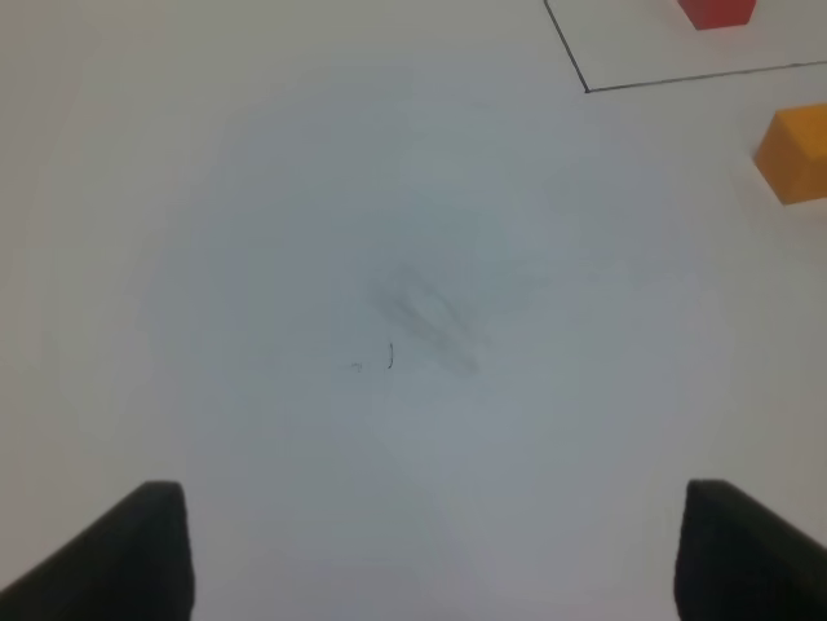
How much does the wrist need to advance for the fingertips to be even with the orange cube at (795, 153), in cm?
34.4 centimeters

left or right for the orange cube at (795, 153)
Right

